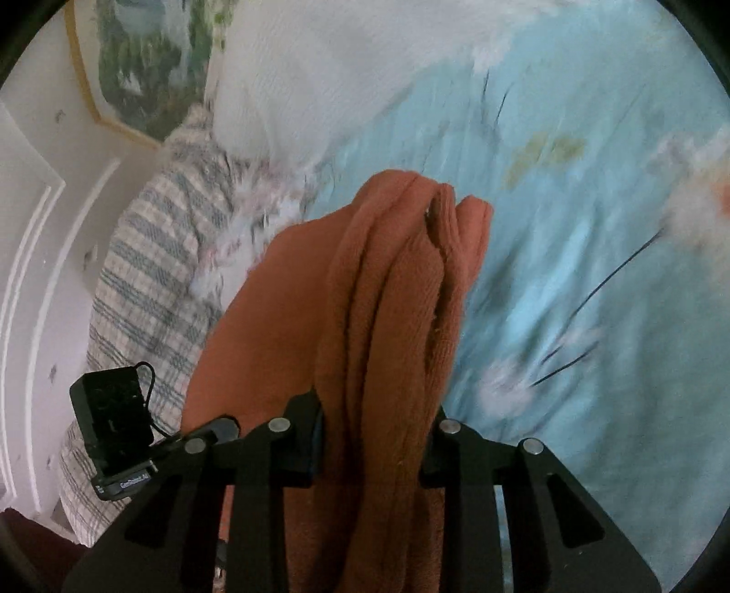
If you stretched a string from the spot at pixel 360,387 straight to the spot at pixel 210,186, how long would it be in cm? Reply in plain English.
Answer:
From the spot at pixel 360,387 to the spot at pixel 210,186 it is 75 centimetres.
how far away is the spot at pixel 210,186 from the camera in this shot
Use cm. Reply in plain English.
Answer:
In camera coordinates, the spot at pixel 210,186 has a depth of 62 centimetres.
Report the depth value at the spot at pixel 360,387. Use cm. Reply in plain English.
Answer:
The spot at pixel 360,387 appears at a camera distance of 9 centimetres.
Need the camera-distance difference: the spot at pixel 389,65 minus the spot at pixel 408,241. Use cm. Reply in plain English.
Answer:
The depth gap between the spot at pixel 408,241 and the farther spot at pixel 389,65 is 18 centimetres.
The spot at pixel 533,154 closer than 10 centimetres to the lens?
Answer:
no
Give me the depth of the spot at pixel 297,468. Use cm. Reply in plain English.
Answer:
In this image, the depth of the spot at pixel 297,468 is roughly 7 centimetres.
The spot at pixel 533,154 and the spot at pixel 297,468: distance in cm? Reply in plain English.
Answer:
The spot at pixel 533,154 and the spot at pixel 297,468 are 21 centimetres apart.
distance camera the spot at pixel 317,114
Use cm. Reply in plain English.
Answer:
The distance from the camera to the spot at pixel 317,114 comes out to 41 centimetres.
